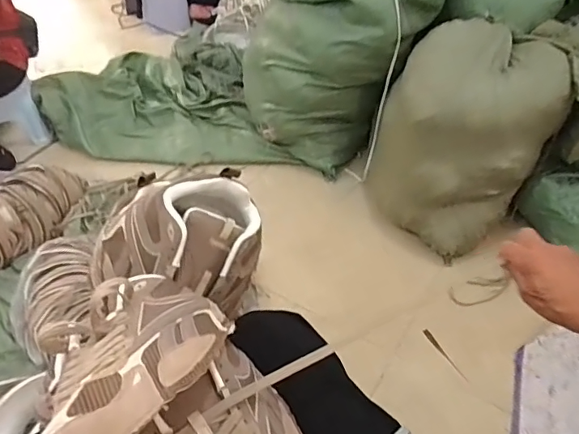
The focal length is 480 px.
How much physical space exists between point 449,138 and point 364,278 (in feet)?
1.209

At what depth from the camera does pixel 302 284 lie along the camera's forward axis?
113.8 cm

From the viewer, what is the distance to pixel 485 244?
47.56 inches

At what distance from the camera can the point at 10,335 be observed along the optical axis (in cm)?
101.9

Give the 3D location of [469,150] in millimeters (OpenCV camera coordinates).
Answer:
(397, -147, 1049)

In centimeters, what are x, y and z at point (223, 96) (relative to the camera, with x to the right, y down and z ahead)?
(-23.7, -43.3, 173.7)

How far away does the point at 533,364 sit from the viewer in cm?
95.4

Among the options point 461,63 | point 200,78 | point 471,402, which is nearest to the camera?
point 471,402

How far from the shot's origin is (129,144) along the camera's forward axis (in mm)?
1630

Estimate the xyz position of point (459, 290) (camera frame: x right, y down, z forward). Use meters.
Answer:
(0.386, 0.166, 1.079)

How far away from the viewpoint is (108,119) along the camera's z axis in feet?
5.522

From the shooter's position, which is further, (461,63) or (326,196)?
(326,196)

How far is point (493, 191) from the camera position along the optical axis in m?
1.079

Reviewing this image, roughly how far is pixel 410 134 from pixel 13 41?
1162mm

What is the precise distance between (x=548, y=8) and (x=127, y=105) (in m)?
1.333

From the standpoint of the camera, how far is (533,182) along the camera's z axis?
3.799 feet

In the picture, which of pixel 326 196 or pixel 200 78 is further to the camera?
pixel 200 78

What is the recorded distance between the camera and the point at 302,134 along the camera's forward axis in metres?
1.432

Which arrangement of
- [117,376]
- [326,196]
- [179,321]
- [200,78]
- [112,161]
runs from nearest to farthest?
[117,376] < [179,321] < [326,196] < [112,161] < [200,78]

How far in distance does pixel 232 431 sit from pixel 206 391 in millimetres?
39

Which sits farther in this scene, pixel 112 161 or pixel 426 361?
pixel 112 161

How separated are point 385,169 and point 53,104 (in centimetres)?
110.2

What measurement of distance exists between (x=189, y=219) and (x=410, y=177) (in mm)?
764
